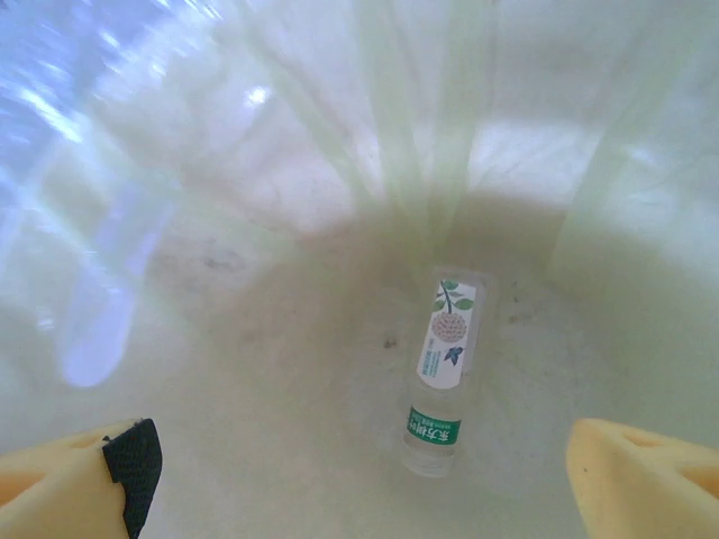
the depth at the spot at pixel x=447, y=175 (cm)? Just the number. 25
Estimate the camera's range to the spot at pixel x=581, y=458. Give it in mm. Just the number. 89
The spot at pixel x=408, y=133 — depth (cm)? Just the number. 22
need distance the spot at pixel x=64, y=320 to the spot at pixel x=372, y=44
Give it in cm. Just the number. 15
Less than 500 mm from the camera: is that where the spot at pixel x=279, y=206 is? Yes.
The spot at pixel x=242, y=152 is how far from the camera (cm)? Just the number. 19
